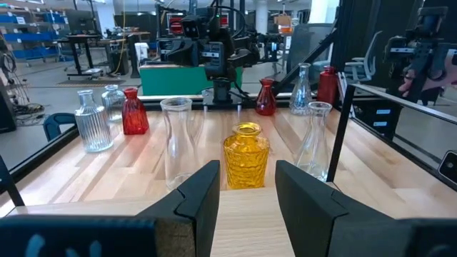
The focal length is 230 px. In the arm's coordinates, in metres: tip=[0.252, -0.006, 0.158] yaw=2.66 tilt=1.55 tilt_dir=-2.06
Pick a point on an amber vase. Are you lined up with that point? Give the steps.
Amber vase: at (245, 155)
Where the gripper would land if lowered vertically: below the image
Offset right in the image ≈ 0.011 m
Offset up in the image ≈ 0.211 m
Image right, in the arm's axes = (cos(yaw), sin(yaw)) = (cos(2.66), sin(2.66)) = (-0.886, 0.463)
Image up, in the arm's axes = (-sin(yaw), cos(yaw)) = (-0.463, -0.886)
Move = offset right × image right + offset up × image up = 0.011 × (-0.886, 0.463) + 0.211 × (-0.463, -0.886) = (-0.107, -0.182) m
New position = tip + move = (0.252, -0.006) + (-0.107, -0.182) = (0.145, -0.188) m
Length of the move = √((-0.107)² + (-0.182)²) = 0.211 m
Lined up (within 0.02 m)? 0.211 ≥ 0.02, so no
